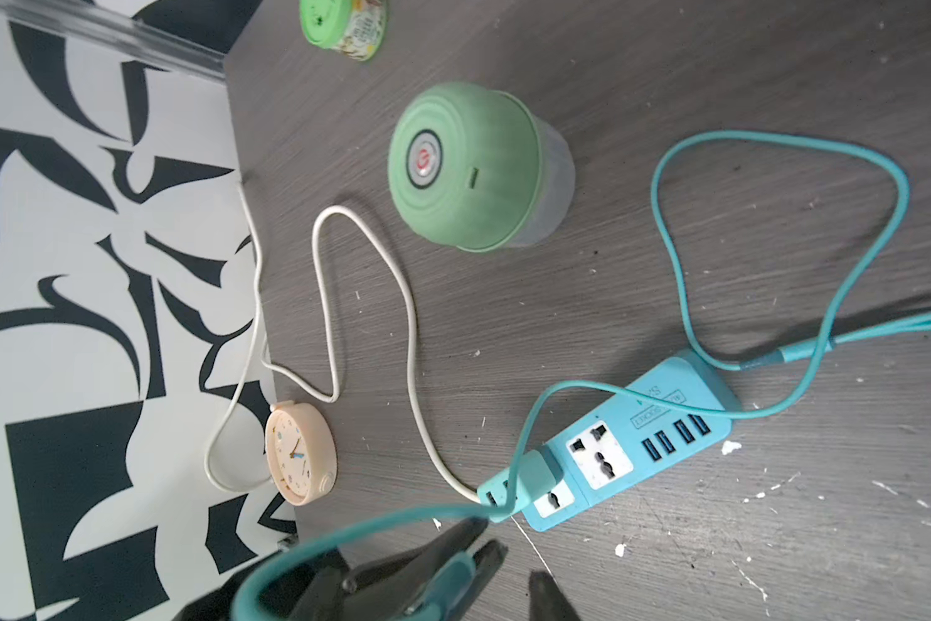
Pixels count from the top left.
[request] In a pixel editor, which arrow, right or left, would you hold to drag a marker placed on the blue power strip over to the green-lidded jar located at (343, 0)?
[reply] Left.
[request] Suppose the camera faces due south. Is the blue power strip on the east or west side of the green-lidded jar?
[reply] West.
